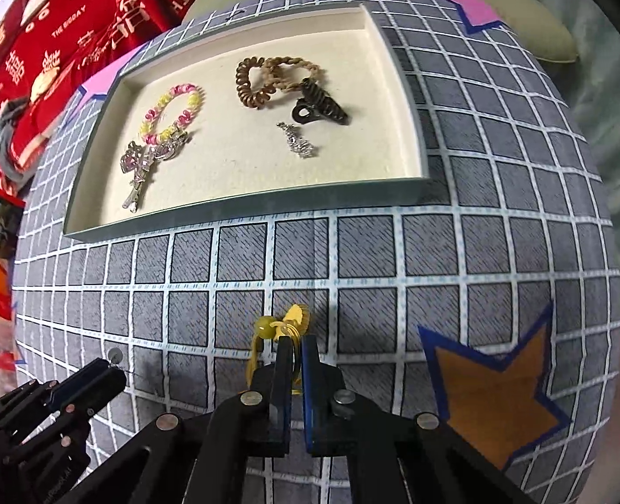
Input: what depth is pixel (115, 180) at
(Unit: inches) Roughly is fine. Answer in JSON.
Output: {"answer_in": 8}
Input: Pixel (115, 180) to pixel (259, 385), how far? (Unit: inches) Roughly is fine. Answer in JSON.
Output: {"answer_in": 9}
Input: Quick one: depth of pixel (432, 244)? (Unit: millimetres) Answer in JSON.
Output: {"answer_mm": 149}
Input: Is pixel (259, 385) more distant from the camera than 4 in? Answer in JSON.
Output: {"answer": false}
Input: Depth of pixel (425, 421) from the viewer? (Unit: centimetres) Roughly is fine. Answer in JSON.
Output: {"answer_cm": 6}
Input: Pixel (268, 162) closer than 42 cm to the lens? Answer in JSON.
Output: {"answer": true}
